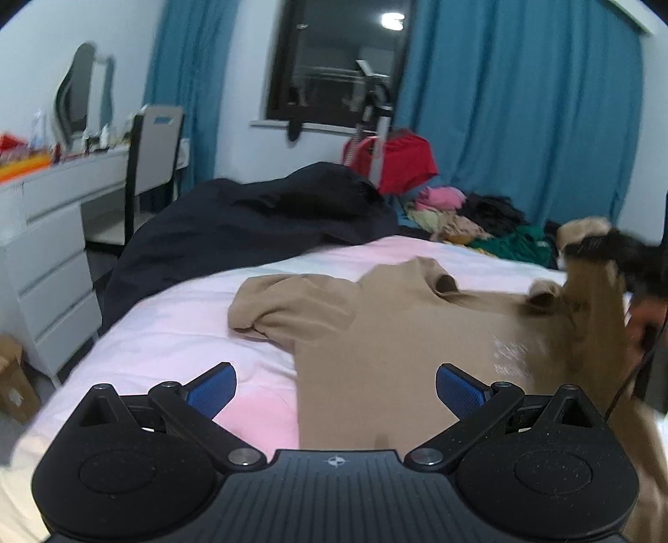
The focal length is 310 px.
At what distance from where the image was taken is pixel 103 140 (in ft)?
3.234

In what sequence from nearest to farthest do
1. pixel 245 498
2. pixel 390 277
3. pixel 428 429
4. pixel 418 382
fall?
pixel 245 498
pixel 428 429
pixel 418 382
pixel 390 277

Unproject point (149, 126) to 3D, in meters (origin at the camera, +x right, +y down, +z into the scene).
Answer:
(-0.685, -0.598, 0.870)

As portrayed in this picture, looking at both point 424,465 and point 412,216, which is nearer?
point 424,465

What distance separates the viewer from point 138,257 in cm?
38.8

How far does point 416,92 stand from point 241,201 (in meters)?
1.255

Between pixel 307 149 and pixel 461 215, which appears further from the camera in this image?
pixel 307 149

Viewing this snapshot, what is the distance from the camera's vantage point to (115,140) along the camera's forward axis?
3.637ft

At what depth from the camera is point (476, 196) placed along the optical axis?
133.0 cm

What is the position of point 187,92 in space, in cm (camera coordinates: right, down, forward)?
(-80.9, -107.5, 129.2)

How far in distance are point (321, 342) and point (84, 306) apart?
1065mm

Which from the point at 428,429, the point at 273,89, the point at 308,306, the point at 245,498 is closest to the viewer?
the point at 245,498

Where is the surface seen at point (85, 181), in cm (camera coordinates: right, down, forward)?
(-84.6, -36.8, 74.2)

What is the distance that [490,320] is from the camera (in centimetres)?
39.0

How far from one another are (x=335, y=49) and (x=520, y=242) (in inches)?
55.49

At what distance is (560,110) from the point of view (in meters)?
1.186

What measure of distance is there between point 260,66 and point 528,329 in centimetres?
174.2

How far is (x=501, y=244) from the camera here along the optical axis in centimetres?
118.5

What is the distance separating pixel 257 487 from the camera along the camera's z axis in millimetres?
50

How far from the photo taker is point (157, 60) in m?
1.184

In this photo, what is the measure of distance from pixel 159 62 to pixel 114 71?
333 millimetres

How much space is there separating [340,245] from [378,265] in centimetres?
10.0

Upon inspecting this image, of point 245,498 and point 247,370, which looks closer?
point 245,498
